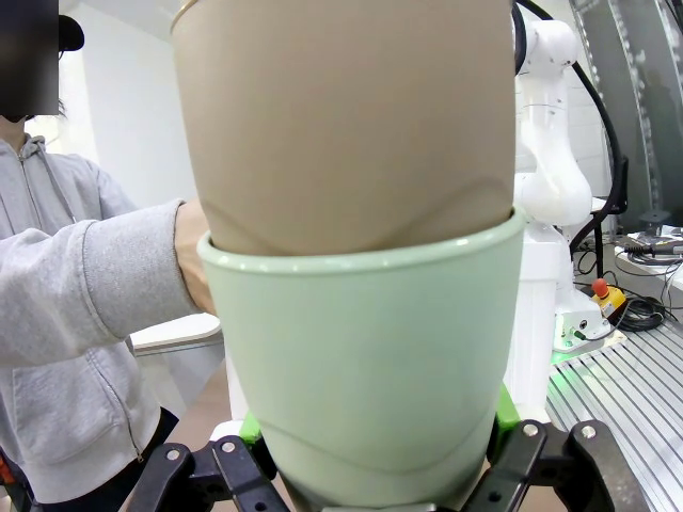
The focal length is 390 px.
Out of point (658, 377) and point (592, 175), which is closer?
point (658, 377)

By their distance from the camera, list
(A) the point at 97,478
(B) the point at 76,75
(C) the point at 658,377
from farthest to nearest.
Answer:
(B) the point at 76,75 > (C) the point at 658,377 > (A) the point at 97,478

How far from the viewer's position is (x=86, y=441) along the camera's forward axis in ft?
1.514

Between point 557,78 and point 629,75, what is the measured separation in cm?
305.1

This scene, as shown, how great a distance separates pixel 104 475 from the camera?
1.561 feet

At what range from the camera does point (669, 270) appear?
0.743 m

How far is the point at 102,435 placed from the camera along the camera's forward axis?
1.616 feet

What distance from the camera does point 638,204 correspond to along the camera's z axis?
2.837 metres

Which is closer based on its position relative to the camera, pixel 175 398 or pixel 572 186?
pixel 572 186

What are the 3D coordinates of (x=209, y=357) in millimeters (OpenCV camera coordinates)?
(-877, 613, 2383)

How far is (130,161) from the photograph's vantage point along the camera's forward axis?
1.997 metres

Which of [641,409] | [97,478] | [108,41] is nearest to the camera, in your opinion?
[97,478]

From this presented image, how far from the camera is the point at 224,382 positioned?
0.744m

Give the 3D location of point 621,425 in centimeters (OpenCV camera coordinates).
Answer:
(47.9, 27.8, 50.4)

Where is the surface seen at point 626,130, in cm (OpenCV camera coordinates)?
(255.2, -120.3, 268.2)

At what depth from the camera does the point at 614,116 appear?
2.771 meters

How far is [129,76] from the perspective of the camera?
199.8 centimetres

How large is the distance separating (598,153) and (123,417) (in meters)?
4.374

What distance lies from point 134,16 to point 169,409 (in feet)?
8.198

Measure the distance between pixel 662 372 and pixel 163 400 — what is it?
228.6 centimetres

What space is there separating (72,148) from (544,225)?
2195mm

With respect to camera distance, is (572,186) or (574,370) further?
(574,370)

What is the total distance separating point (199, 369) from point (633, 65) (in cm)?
412.0
